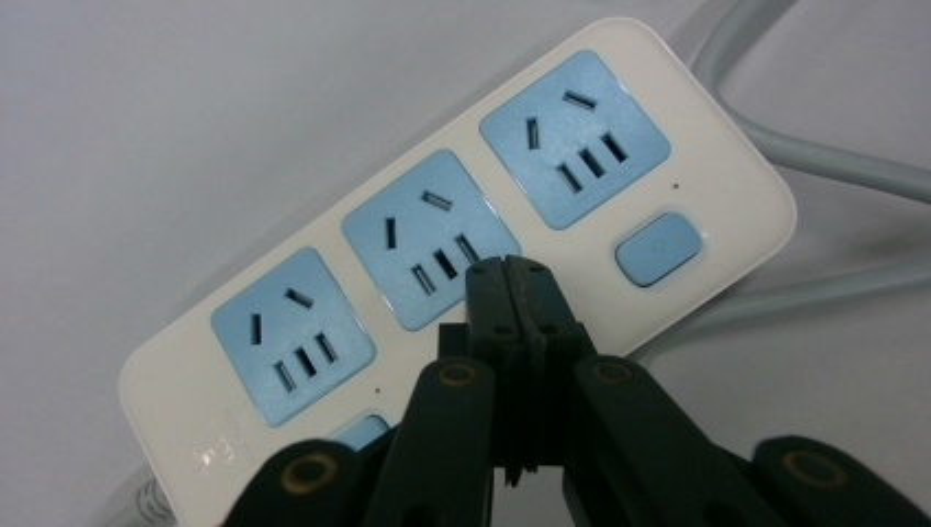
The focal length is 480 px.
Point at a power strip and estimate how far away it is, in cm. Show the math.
Location: (596, 174)
Endpoints: (167, 495), (720, 112)
Size in the image = √((720 − 167)² + (495 − 112)²) = 673 px
Physical size ≈ 16.5 cm
Depth = focal length × physical size / size in the image = 480 × 16.5 / 673 = 11.8 cm
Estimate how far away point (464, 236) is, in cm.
11.6
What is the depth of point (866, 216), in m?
0.131
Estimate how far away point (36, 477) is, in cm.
15.6
